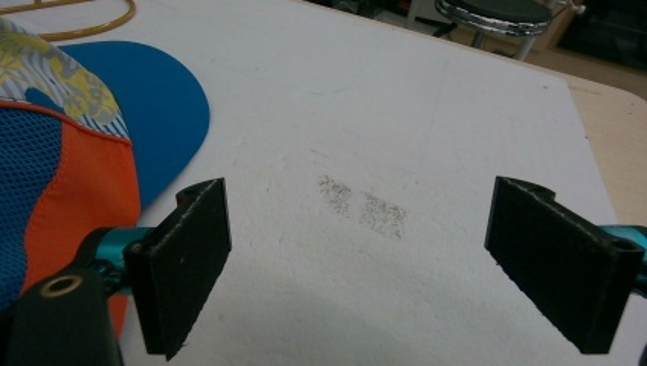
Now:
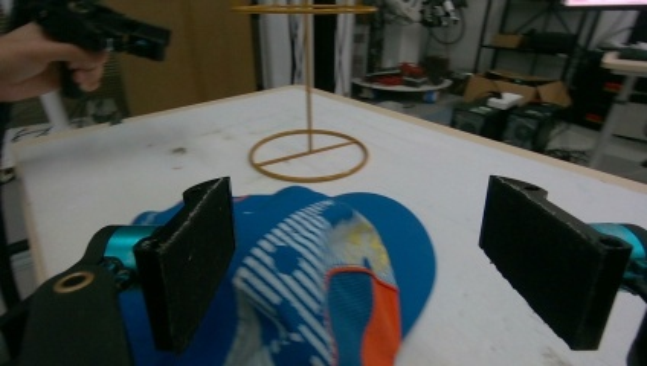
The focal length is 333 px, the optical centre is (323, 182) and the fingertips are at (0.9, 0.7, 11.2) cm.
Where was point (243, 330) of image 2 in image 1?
out of view
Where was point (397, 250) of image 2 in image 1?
[155, 106]
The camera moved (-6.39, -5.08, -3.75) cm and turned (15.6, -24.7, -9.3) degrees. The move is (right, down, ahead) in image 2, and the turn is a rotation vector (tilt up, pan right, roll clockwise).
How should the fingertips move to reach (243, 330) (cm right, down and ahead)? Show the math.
In image 1: out of view, so can't triangulate
Estimated depth ≈ 12.5 cm
Right of the camera = (x - centre x) · depth / focal length = (243 - 323) · 12.5 / 333 = -3.0 cm
Down from the camera = (y - centre y) · depth / focal length = (330 - 182) · 12.5 / 333 = 5.6 cm
Offset = (right, down, depth) - fingertips = (-3.0, 5.6, 12.5) - (0.9, 0.7, 11.2) = (-3.9, 4.9, 1.3) cm
Would the fingertips close on that exact spot? no
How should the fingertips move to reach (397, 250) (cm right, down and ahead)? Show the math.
In image 1: (155, 106)
Lens distortion: small
Corrected for the turn = (155, 106) rotated by (-15.6, 24.7, 9.3) degrees = (319, 190)
Shift in x = 319 - 397 = -78 px
Pixels from centre = 319 - 323 = -4 px
Depth = (focal length · move right - pixels from centre · move ahead) / shift = (333 · (-6.39) - (-4) · (-3.75)) / (-78) = (-2127.87 - 15) / (-78) = -2142.87 / (-78) = 27.5 cm
Right of the camera = (x - centre x) · depth / focal length = (397 - 323) · 27.5 / 333 = 6.1 cm
Down from the camera = (y - centre y) · depth / focal length = (250 - 182) · 27.5 / 333 = 5.6 cm
Offset = (right, down, depth) - fingertips = (6.1, 5.6, 27.5) - (0.9, 0.7, 11.2) = (5.2, 4.9, 16.3) cm
Would the fingertips close on that exact spot? no
